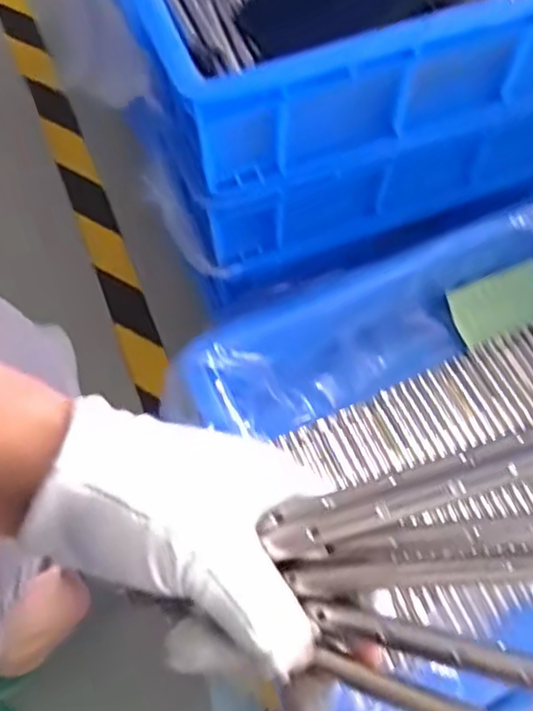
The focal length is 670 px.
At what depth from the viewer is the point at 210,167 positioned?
439 millimetres

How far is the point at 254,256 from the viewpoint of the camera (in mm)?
561

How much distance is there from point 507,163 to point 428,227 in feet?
0.292

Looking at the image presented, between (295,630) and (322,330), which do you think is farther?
(322,330)

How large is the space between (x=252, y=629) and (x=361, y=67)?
12.77 inches

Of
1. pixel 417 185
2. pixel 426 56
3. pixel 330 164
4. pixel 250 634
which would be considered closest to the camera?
pixel 250 634

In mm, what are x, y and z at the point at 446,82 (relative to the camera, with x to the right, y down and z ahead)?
(126, -191, 450)

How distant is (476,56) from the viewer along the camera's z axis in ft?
1.415

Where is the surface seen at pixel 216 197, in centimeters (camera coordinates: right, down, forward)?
(-3.5, -11.1, 46.5)

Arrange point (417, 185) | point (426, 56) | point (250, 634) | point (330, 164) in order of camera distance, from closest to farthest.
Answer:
1. point (250, 634)
2. point (426, 56)
3. point (330, 164)
4. point (417, 185)

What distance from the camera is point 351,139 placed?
1.529ft

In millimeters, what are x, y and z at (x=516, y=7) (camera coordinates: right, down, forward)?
(157, -219, 398)

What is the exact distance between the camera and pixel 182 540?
20.9 cm

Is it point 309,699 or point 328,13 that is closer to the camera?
point 309,699

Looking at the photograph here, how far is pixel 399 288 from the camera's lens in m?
0.565

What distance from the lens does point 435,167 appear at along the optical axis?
21.25 inches

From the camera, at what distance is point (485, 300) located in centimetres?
63.4

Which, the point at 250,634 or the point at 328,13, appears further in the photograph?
the point at 328,13

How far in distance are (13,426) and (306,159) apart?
300 mm

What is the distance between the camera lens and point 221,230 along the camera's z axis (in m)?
0.516

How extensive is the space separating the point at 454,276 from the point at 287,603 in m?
0.449

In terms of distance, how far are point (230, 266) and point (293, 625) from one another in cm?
37.7
